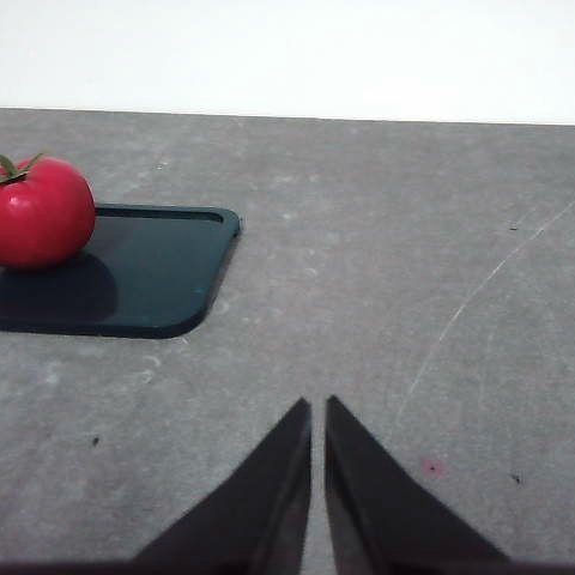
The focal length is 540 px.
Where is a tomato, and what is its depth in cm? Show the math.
Pixel: (26, 212)
Edge pixels: (24, 160), (28, 269)
Size in pixels = sqrt((28 - 24)**2 + (269 - 160)**2) = 109 px
Physical size ~ 7.5 cm
Depth = focal length * physical size / size in pixels = 540 * 7.5 / 109 = 37.2 cm
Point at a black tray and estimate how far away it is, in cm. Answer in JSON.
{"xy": [144, 280], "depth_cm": 36.8}
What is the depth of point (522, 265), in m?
0.397
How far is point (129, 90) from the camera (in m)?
0.687
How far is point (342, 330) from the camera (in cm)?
33.2
